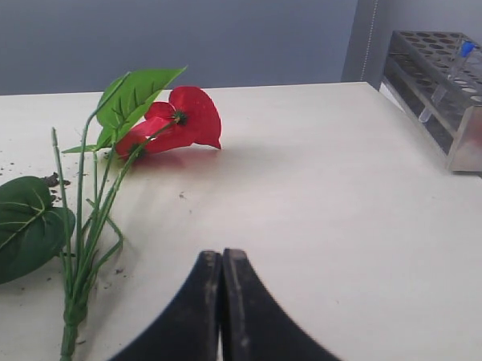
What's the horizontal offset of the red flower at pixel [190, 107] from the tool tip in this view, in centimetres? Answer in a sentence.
The sideways correction needed to align the end effector with the red flower at pixel [190, 107] is 3.6 centimetres to the left.
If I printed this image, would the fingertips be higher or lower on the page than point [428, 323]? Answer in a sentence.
In the image, the fingertips appear higher than point [428, 323].
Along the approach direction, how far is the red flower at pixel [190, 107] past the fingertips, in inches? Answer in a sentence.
Measured along the approach axis, the fingertips are short of the red flower at pixel [190, 107] by 14.5 inches.
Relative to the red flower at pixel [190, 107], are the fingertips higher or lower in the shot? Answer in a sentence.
In the shot, the fingertips appear lower than the red flower at pixel [190, 107].
